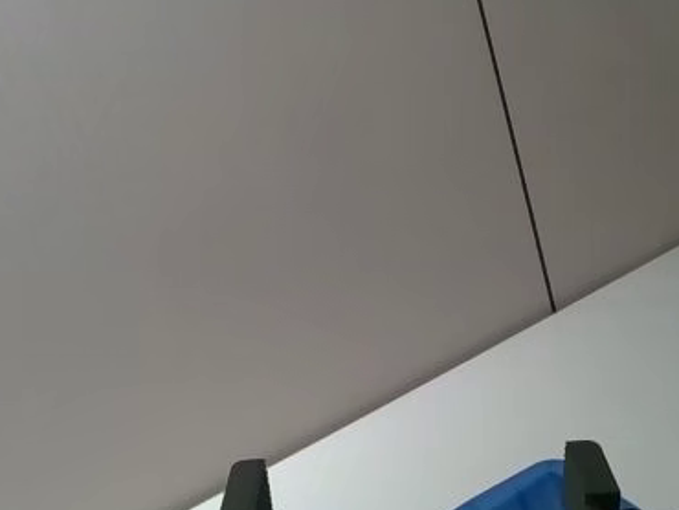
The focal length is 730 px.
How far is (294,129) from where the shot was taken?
522 millimetres

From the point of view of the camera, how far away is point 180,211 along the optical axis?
497mm

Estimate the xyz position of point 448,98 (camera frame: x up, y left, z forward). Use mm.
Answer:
(125, -87, 568)

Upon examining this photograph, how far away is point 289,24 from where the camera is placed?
0.51m

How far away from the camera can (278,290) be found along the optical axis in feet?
1.76

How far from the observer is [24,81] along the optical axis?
44.8cm

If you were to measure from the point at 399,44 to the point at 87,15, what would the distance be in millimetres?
222

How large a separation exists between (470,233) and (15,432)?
0.36 m

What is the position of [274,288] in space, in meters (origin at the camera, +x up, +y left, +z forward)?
(-0.025, 0.047, 0.534)

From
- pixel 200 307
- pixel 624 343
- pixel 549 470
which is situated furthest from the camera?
pixel 624 343

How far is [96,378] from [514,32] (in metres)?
0.41

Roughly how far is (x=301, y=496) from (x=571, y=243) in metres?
0.32

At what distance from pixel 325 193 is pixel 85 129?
172mm

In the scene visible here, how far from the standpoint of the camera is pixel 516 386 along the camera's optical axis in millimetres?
555

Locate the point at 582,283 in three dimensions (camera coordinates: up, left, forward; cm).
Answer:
(-2.6, -22.4, 65.7)

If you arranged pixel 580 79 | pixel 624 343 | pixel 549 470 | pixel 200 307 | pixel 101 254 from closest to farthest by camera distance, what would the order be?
1. pixel 549 470
2. pixel 101 254
3. pixel 200 307
4. pixel 624 343
5. pixel 580 79

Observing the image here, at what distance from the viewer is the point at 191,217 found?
19.70 inches

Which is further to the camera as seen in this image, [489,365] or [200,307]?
[489,365]

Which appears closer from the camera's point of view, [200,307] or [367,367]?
[200,307]

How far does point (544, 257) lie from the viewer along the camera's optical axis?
0.63m

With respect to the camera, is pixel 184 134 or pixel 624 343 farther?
pixel 624 343

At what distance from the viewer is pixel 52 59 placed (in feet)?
1.48

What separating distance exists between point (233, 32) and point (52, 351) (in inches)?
9.53
